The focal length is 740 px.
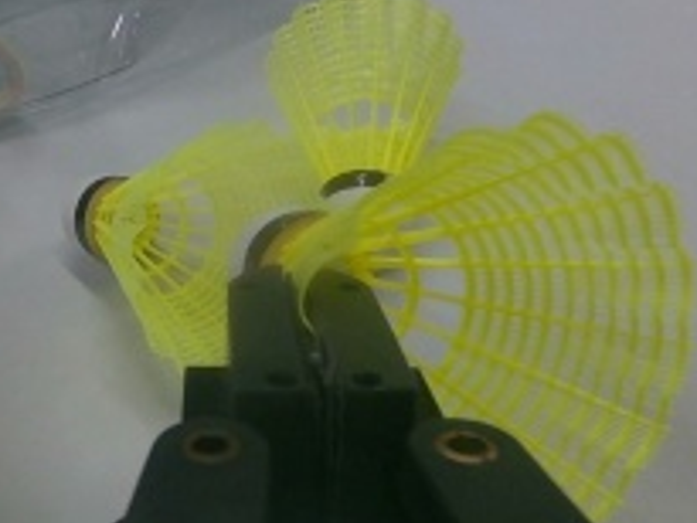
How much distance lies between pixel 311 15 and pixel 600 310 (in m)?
0.13

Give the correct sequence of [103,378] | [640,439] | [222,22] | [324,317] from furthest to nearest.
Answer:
[222,22], [103,378], [640,439], [324,317]

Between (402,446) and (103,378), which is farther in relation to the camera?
(103,378)

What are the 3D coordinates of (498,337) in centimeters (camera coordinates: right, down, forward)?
(3.2, 1.7, 16.7)

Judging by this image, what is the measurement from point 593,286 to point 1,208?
19.5 cm

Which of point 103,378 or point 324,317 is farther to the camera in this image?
point 103,378

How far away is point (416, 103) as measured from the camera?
222 mm

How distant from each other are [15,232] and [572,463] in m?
0.19

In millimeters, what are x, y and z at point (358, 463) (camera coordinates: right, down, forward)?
(1, 21, 79)

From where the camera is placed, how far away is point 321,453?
0.08 metres

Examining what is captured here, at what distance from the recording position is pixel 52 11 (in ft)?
1.23

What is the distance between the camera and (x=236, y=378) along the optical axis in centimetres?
8.1

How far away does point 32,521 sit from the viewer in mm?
160

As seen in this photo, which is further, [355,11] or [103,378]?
[355,11]

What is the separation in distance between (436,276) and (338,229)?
39 millimetres

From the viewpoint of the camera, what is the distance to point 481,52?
31.7 cm

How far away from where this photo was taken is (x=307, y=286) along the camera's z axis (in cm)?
11.8

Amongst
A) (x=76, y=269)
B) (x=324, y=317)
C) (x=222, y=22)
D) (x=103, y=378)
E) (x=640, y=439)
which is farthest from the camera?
(x=222, y=22)

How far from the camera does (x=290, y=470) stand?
0.08 metres

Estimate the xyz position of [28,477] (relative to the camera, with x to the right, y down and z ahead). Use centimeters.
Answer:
(-7.7, 5.3, 16.8)

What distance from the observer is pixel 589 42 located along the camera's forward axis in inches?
12.51

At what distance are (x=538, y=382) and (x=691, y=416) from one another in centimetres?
4.8

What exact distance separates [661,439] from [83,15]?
1.065 feet
